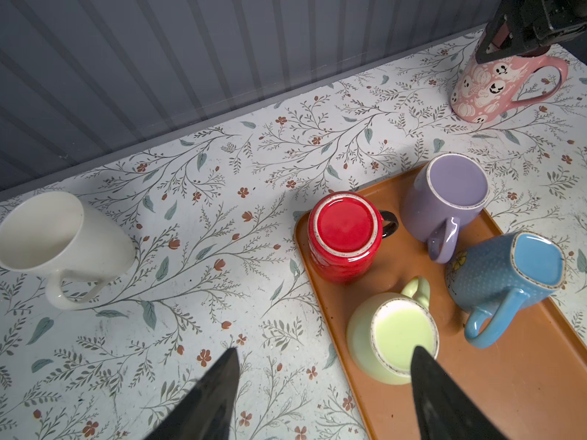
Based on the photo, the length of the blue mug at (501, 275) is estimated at 4.5 inches.
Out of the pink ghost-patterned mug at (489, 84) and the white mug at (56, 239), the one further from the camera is the pink ghost-patterned mug.
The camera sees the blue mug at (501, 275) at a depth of 9.4 inches.
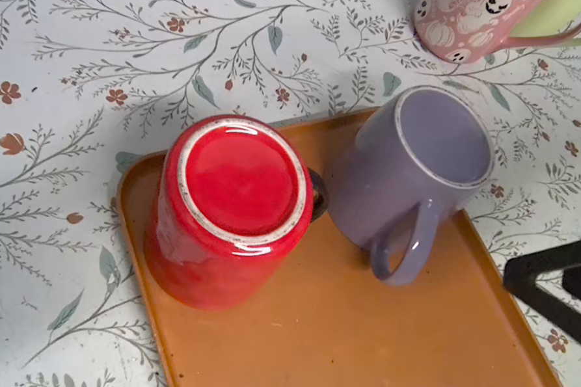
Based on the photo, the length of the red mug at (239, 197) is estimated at 4.3 inches.
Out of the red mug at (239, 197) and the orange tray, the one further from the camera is the orange tray.
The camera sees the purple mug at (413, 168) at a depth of 10.4 inches.
